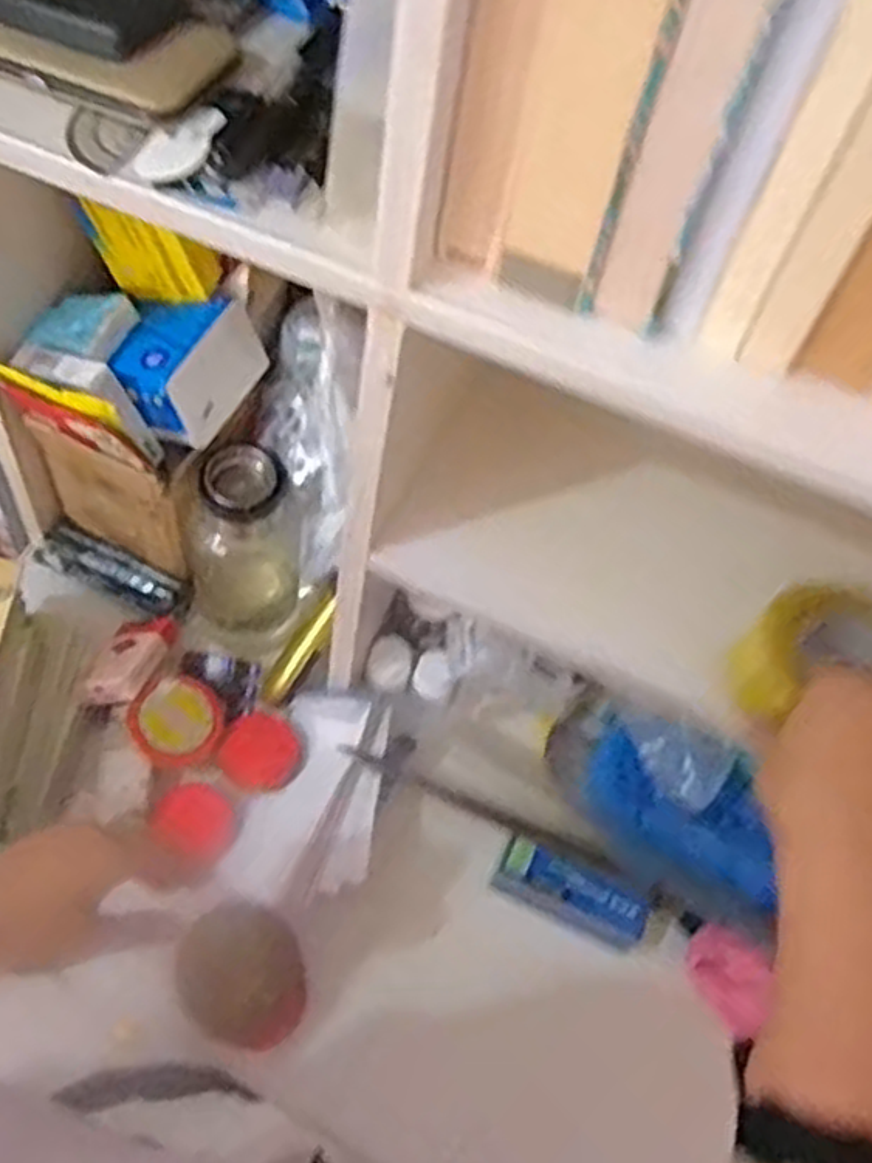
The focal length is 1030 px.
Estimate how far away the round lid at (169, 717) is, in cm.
81.9
